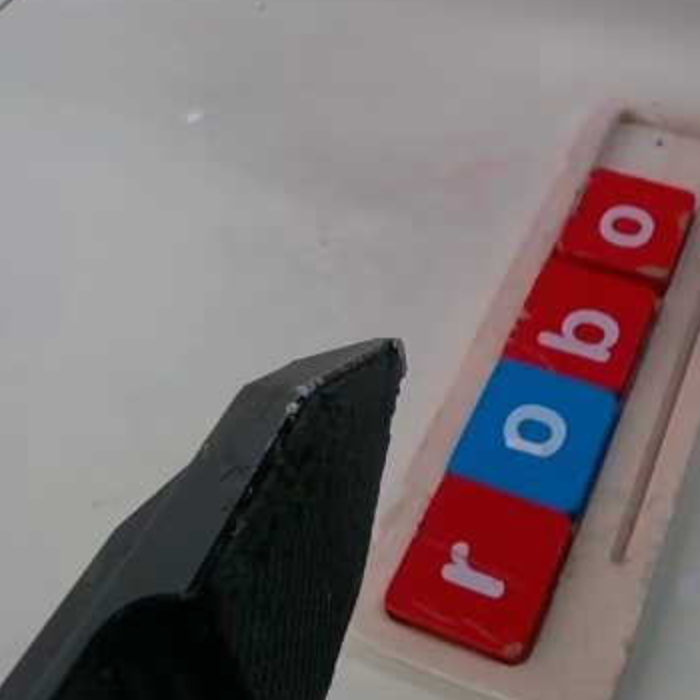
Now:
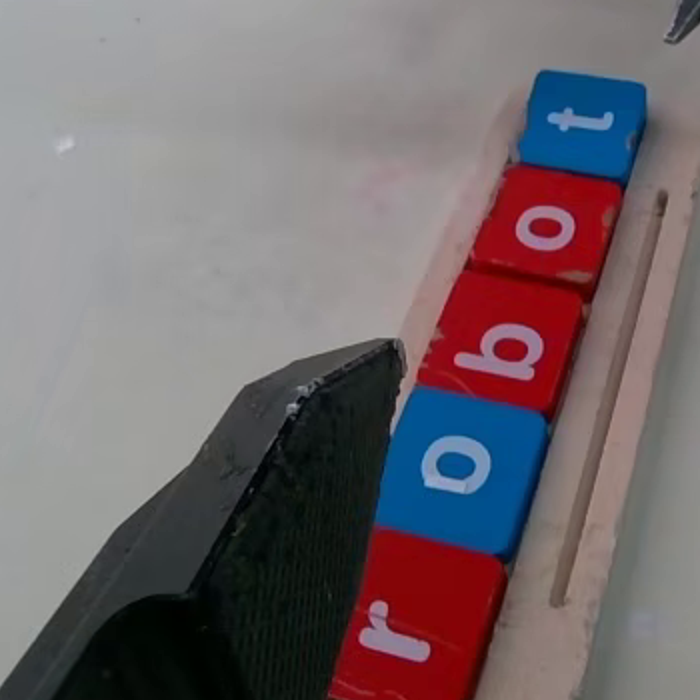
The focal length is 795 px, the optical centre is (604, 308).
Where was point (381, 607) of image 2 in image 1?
[462, 547]
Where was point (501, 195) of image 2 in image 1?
[586, 193]
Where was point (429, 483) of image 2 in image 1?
[509, 444]
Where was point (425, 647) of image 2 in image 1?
[499, 585]
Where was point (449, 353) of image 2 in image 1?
[533, 331]
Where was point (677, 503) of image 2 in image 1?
out of view
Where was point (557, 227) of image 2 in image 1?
[637, 226]
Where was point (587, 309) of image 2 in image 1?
[659, 303]
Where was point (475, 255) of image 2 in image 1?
[561, 245]
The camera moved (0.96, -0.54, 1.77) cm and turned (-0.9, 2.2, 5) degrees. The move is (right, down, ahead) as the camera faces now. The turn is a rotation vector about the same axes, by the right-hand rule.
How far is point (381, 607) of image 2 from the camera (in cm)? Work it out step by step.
Match in image 1: (462, 547)
Lens distortion: small
With the camera's turn undone = (462, 547) rotated by (0.9, -2.2, -5) degrees = (452, 548)
Disparity in x = 452 - 381 = 71 px
Pixels from centre = 452 - 604 = -152 px
Depth = (focal length * move right - pixels from centre * move ahead) / disparity = (795 * 0.96 - (-152) * 1.77) / 71 = (763.2 - (-269.04)) / 71 = 1032.24 / 71 = 14.5 cm
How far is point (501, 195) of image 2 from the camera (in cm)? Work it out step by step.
Match in image 1: (586, 193)
Lens distortion: small
With the camera's turn undone = (586, 193) rotated by (0.9, -2.2, -5) degrees = (545, 183)
Disparity in x = 545 - 501 = 44 px
Pixels from centre = 545 - 604 = -59 px
Depth = (focal length * move right - pixels from centre * move ahead) / disparity = (795 * 0.96 - (-59) * 1.77) / 44 = (763.2 - (-104.43)) / 44 = 867.63 / 44 = 19.7 cm
